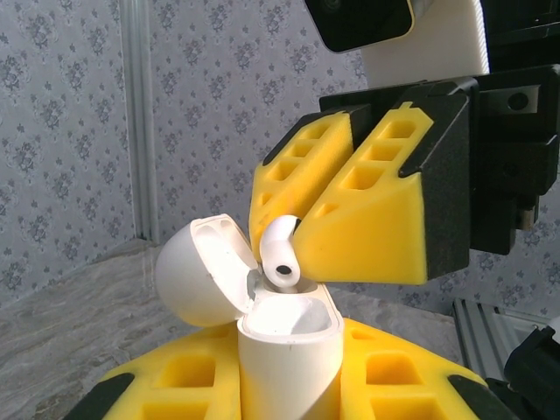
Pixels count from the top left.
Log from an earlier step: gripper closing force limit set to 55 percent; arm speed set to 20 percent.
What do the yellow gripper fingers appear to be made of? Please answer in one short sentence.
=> They appear to be made of a flexible plastic or rubber material.
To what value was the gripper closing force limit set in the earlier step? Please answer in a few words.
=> 55 percent
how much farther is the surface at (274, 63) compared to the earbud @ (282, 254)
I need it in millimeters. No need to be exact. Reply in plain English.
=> It's 595 mm farther away.
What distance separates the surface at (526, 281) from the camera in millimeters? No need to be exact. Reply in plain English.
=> Estimated at 655 mm.
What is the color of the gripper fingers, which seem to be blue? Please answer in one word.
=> Yellow
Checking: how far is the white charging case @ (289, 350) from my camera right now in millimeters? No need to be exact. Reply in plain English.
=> About 56 mm from the camera.
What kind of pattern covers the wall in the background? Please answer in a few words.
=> A floral pattern
